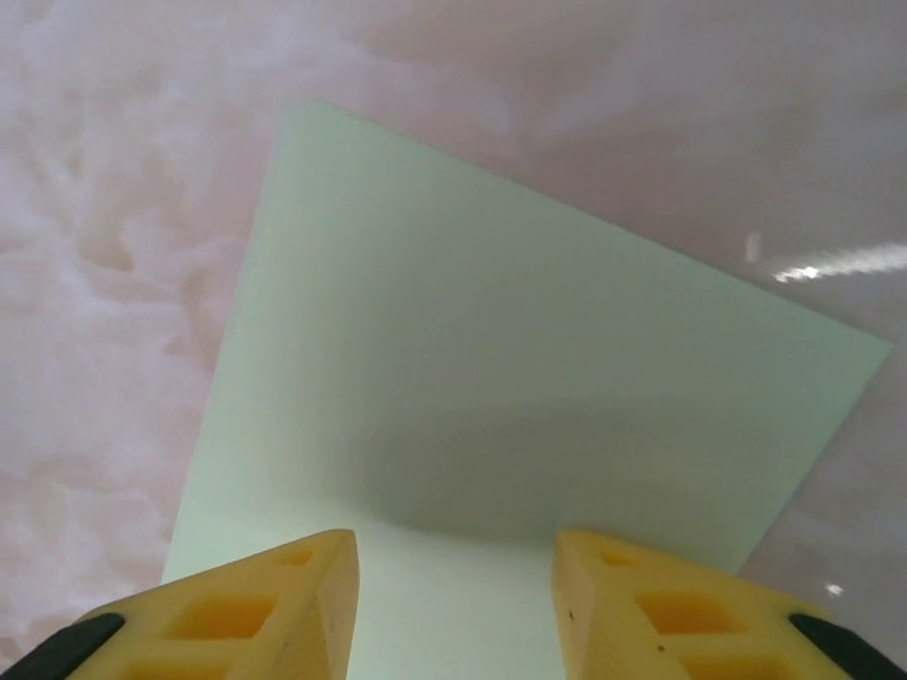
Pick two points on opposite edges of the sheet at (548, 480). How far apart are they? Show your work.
True size: about 9.4 cm
Edges: (225, 343), (743, 563)
Size in pixels = sqrt((743 - 225)^2 + (563 - 343)^2) = 563 px
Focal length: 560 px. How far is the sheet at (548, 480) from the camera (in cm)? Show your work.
Depth = focal length * true size / size in pixels = 560 * 9.4 / 563 = 9.3 cm
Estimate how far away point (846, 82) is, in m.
0.07
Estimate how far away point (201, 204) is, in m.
0.10
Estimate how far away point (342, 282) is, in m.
0.09
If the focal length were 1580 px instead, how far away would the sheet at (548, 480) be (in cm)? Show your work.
Depth = focal length * true size / size in pixels = 1580 * 9.4 / 563 = 26.4 cm
